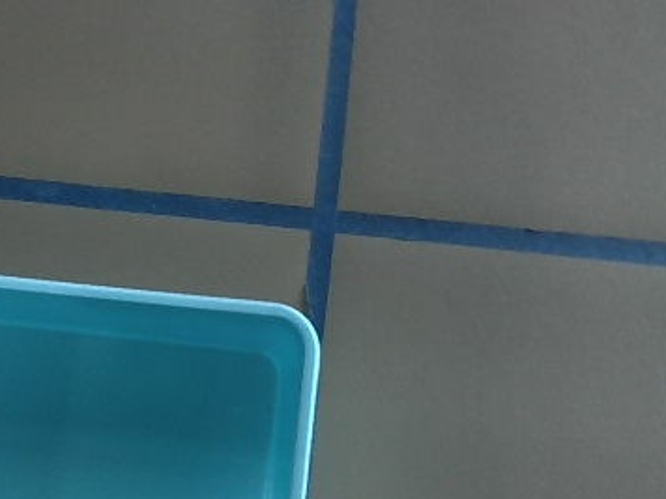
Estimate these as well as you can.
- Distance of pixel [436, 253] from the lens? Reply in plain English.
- Pixel [436, 253] is at a depth of 377 millimeters.
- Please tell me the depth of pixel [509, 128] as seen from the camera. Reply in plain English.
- Pixel [509, 128] sits 389 millimeters from the camera.
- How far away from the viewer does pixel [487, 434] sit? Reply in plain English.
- The camera depth at pixel [487, 434] is 366 millimeters.
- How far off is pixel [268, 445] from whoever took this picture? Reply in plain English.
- Pixel [268, 445] lies at roughly 358 millimeters from the camera.
